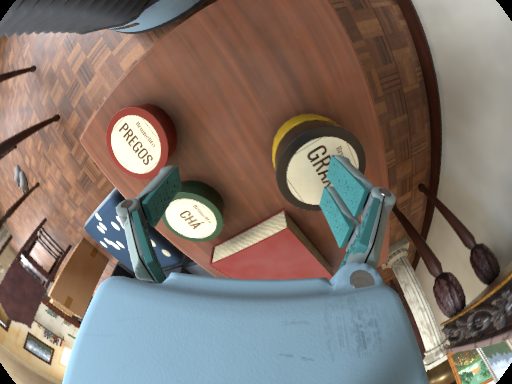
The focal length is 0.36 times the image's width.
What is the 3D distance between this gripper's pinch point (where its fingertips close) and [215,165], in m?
0.09

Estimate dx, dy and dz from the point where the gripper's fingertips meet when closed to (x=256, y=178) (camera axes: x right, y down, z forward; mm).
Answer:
(3, -8, 88)

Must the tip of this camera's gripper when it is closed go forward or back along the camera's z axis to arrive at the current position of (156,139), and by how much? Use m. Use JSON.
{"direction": "forward", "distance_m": 0.027}

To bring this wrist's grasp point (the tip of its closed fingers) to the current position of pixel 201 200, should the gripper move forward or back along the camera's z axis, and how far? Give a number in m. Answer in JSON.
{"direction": "forward", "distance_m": 0.070}

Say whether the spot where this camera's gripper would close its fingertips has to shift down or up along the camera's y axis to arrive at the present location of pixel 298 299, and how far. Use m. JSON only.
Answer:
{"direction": "down", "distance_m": 0.031}

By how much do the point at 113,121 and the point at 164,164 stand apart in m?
0.08

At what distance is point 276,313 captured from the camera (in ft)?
0.10

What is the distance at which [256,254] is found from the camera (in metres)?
0.24

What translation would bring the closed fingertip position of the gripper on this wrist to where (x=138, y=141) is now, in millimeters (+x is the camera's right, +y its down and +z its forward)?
(-117, -44, 27)

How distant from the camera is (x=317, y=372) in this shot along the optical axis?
2.0 cm

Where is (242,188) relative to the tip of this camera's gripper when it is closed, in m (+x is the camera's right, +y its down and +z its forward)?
(-0.014, 0.003, 0.096)

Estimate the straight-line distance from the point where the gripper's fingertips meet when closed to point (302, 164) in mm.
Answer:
45

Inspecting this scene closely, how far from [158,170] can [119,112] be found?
7.6 centimetres

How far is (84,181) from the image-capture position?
0.74 meters

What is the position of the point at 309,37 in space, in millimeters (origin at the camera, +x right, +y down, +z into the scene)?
(51, -148, 129)

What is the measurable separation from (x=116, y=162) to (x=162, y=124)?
7.9 centimetres

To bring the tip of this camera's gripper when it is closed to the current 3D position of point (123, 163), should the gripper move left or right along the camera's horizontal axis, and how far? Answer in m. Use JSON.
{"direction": "left", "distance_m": 0.146}

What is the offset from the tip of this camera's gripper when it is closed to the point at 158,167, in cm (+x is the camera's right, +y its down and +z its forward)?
(-10.0, -1.8, 4.5)

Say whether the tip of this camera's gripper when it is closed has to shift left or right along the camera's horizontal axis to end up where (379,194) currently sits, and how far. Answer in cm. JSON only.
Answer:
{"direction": "right", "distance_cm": 6.4}

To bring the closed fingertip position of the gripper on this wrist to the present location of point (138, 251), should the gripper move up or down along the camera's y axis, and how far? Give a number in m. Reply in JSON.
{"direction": "down", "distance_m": 0.031}
